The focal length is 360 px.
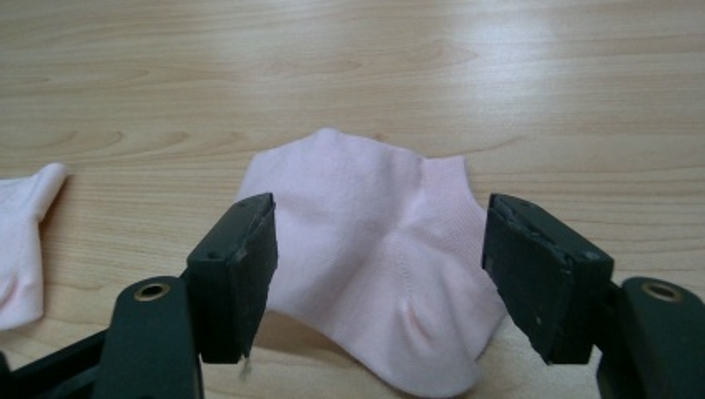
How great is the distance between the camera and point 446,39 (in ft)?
0.715

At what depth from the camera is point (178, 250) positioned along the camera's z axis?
0.171 m

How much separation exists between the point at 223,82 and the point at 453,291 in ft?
0.647

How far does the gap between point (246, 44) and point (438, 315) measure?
229mm

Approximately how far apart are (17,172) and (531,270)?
0.300m

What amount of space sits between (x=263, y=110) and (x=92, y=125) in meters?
0.127

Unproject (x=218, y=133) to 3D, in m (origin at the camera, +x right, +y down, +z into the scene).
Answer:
(-0.078, -0.038, 0.212)

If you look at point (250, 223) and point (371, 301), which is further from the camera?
point (371, 301)

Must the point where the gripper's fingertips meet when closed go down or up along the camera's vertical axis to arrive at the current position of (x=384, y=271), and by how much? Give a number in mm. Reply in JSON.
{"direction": "down", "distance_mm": 22}

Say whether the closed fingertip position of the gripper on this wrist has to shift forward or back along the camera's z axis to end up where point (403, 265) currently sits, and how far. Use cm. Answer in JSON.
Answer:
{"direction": "forward", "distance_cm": 3.2}

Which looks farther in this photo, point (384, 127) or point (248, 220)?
point (384, 127)

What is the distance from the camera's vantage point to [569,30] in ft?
0.656

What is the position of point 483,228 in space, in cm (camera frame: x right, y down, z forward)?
(5.3, 1.2, 14.5)

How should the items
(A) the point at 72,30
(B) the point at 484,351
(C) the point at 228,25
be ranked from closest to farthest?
(B) the point at 484,351 → (C) the point at 228,25 → (A) the point at 72,30

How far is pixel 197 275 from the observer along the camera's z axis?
2.64 inches

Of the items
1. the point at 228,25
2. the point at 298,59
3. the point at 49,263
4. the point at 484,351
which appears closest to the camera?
the point at 484,351

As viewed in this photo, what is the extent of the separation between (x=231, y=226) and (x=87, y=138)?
0.725 ft

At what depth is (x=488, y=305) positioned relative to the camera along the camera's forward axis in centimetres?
12.9

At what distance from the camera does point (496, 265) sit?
9.0cm

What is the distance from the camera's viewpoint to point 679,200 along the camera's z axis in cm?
13.6

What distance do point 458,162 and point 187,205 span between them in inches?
5.38

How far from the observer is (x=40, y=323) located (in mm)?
164

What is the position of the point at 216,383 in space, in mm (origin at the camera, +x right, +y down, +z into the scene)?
(-50, 69, 134)

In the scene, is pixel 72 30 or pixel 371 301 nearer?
pixel 371 301

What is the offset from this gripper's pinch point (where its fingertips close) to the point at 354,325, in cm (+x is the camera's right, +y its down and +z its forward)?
(-0.8, 4.0, 2.2)

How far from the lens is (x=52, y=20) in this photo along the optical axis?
1.183 ft

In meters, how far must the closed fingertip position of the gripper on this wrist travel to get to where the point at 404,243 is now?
0.041
